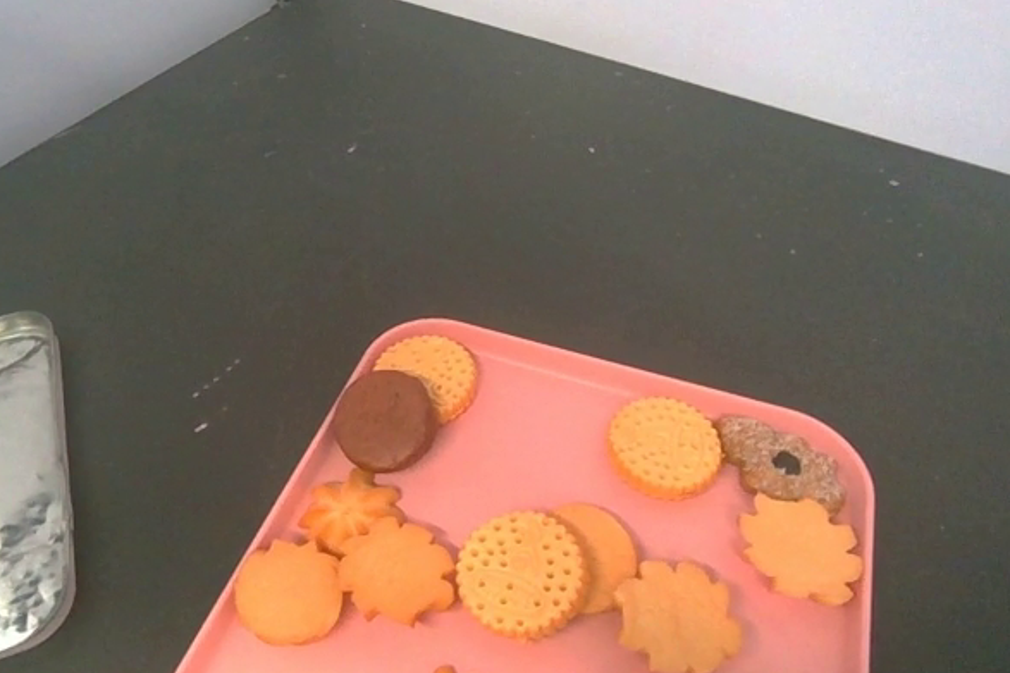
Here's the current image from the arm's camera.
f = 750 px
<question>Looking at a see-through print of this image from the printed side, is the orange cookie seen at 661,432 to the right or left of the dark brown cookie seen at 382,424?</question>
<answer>Right</answer>
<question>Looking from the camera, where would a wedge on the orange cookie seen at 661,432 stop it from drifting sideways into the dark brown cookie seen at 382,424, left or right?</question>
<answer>Left</answer>
